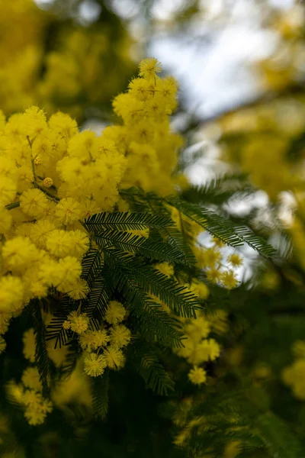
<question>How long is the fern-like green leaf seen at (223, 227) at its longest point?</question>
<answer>5.3cm</answer>
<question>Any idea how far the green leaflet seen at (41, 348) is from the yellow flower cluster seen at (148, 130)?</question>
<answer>10.8cm</answer>
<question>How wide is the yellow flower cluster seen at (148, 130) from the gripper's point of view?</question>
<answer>3.4cm</answer>
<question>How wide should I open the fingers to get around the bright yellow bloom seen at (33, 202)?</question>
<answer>1.2cm</answer>
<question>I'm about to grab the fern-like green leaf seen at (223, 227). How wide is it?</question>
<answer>0.9cm</answer>
